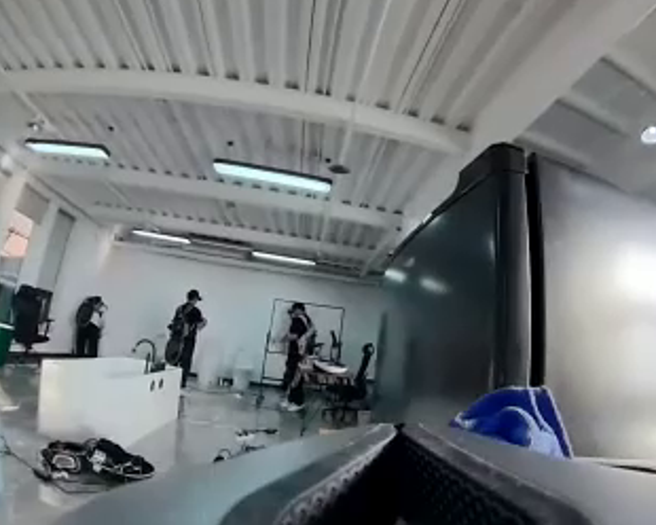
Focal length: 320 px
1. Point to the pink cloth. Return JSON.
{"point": null}
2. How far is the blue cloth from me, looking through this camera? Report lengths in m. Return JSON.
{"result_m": 0.15}
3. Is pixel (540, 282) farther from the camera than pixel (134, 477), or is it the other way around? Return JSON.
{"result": "pixel (134, 477)"}
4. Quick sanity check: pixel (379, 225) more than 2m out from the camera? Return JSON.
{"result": true}
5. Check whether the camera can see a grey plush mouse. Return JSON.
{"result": false}
